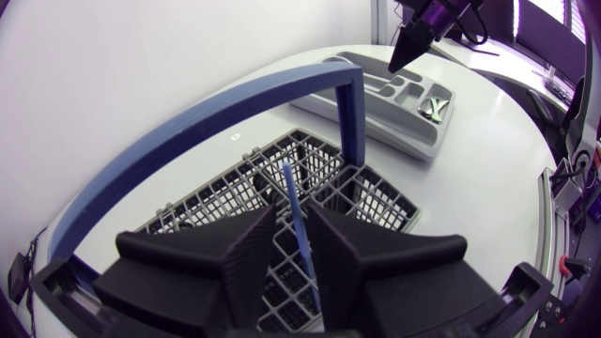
Depth to the spot at pixel (425,204), please. -> Approximately 25.5 centimeters.
Please tell me the depth of the upright blue stick seen at (296,208) as seen from the camera. -> It's about 11.1 centimeters away.
What's the camera depth reading for the spot at pixel (444,127)? -> Roughly 31.7 centimeters.
How far apart are the spot at pixel (425,204) and the upright blue stick seen at (296,208) in real space, point to point? -> 24.2 centimeters
